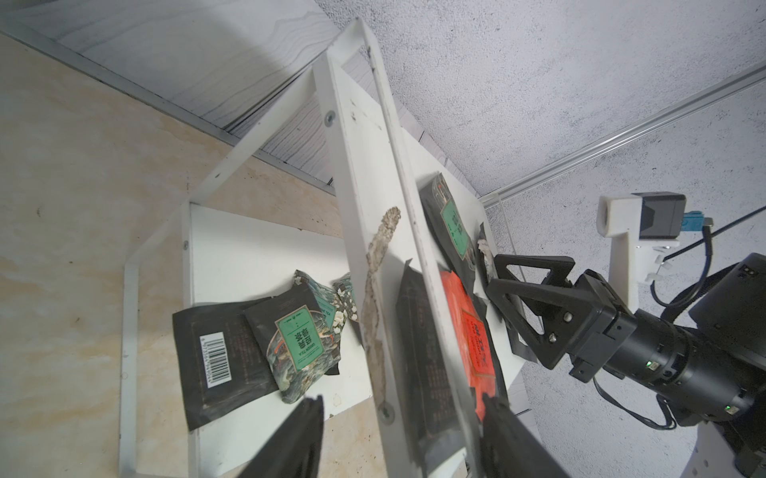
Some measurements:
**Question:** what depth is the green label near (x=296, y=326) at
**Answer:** 25.5 cm.

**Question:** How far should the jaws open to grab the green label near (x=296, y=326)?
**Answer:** 3.2 cm.

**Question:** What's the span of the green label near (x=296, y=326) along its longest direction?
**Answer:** 4.8 cm.

